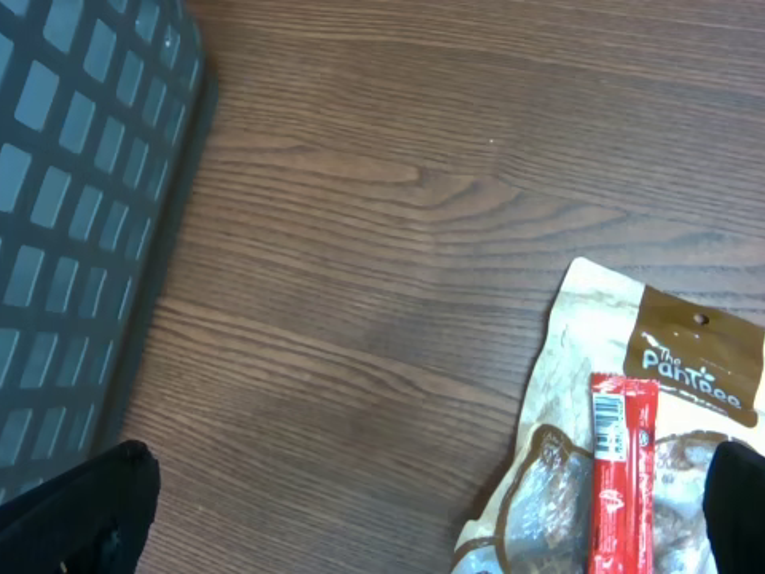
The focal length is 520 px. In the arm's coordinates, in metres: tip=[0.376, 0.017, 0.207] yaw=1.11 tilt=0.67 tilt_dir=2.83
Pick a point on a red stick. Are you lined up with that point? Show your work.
Red stick: pixel (625, 397)
Going straight down, the gripper lands at: (466, 422)
Error right in the picture ≈ 0.081 m
Error up in the picture ≈ 0.014 m
Picture right, in the arm's axes = (cos(yaw), sin(yaw)) = (cos(1.11), sin(1.11)) = (0.445, 0.896)
Picture up, in the arm's axes = (-sin(yaw), cos(yaw)) = (-0.896, 0.445)
Move = error right × picture right + error up × picture up = 0.081 × (0.445, 0.896) + 0.014 × (-0.896, 0.445) = (0.024, 0.079) m
Goal = tip + move = (0.376, 0.017) + (0.024, 0.079) = (0.400, 0.096) m
Length of the move = √(0.024² + 0.079²) = 0.083 m
Lined up (within 0.02 m)? 0.083 ≥ 0.02, so no
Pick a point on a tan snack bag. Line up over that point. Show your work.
Tan snack bag: pixel (749, 388)
Going straight down, the gripper lands at: (466, 422)
Error right in the picture ≈ 0.150 m
Error up in the picture ≈ 0.019 m
Picture right, in the arm's axes = (cos(yaw), sin(yaw)) = (cos(1.11), sin(1.11)) = (0.445, 0.896)
Picture up, in the arm's axes = (-sin(yaw), cos(yaw)) = (-0.896, 0.445)
Move = error right × picture right + error up × picture up = 0.150 × (0.445, 0.896) + 0.019 × (-0.896, 0.445) = (0.050, 0.143) m
Goal = tip + move = (0.376, 0.017) + (0.050, 0.143) = (0.426, 0.160) m
Length of the move = √(0.050² + 0.143²) = 0.151 m
Lined up before moving (within 0.02 m)? 0.151 ≥ 0.02, so no
